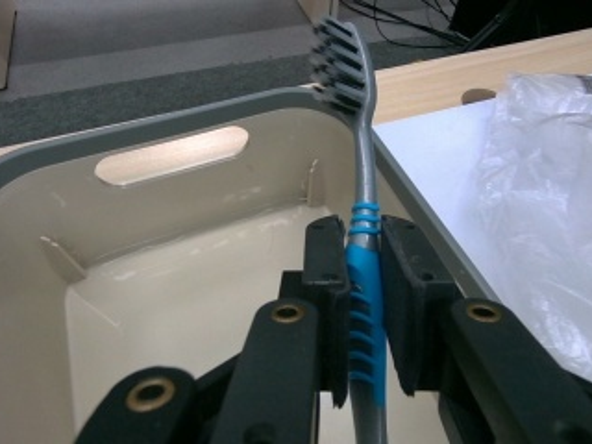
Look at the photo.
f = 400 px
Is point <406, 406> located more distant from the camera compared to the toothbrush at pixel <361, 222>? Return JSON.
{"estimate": true}
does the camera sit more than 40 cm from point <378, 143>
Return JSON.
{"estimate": false}
